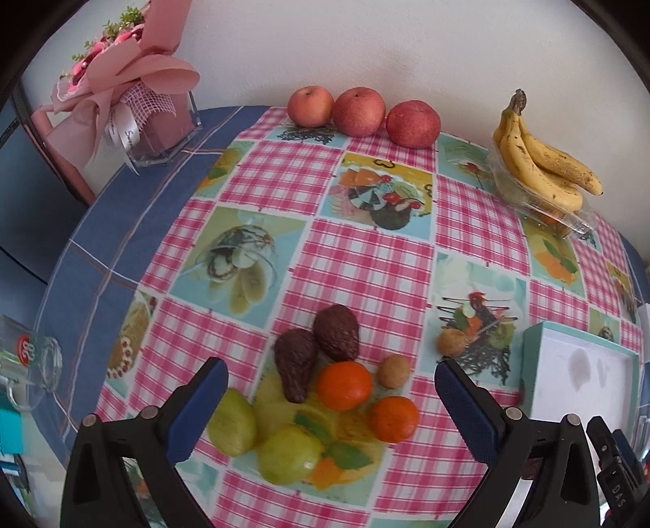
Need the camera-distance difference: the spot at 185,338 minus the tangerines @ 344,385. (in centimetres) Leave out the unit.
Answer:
4.4
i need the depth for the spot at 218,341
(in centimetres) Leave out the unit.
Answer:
20.0
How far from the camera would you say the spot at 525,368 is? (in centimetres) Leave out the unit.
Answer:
17.0
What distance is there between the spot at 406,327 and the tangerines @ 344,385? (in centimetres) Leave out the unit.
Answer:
7.9
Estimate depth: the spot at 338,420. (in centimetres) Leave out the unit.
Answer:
17.3
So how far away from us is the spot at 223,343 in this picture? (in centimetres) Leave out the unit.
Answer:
19.9
